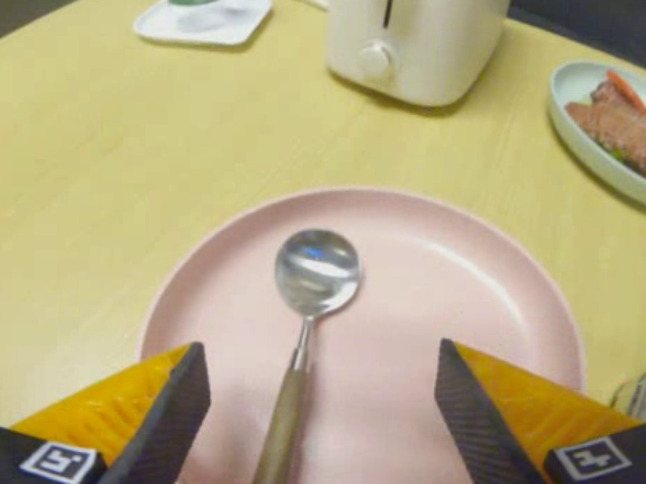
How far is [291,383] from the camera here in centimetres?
18.2

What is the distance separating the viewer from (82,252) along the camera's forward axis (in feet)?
0.816

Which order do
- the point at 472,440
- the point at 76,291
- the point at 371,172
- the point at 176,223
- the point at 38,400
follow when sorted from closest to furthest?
the point at 472,440, the point at 38,400, the point at 76,291, the point at 176,223, the point at 371,172

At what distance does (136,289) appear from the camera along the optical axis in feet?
0.776

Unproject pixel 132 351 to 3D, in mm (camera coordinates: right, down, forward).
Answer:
(-97, 68, 214)

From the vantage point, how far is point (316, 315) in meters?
0.224

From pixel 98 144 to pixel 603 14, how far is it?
2.138 ft

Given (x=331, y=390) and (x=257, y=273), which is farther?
(x=257, y=273)

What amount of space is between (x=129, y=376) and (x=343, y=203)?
0.536 feet

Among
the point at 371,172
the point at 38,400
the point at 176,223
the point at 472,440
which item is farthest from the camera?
the point at 371,172

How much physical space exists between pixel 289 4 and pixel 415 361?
467mm

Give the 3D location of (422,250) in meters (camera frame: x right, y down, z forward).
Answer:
(0.056, 0.007, 0.251)

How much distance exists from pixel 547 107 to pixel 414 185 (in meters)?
0.187

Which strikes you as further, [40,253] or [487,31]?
[487,31]

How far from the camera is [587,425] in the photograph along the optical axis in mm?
88

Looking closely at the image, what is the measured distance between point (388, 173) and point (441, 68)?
103 millimetres

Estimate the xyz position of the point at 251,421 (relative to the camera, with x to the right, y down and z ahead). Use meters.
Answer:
(-0.033, 0.095, 0.192)

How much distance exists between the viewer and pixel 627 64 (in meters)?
0.445

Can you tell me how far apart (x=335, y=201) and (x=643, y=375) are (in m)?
0.220

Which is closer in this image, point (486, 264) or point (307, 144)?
point (486, 264)

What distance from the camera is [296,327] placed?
22.3 centimetres

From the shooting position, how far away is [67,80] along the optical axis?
0.355 metres

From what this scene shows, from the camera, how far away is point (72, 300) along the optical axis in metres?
0.229
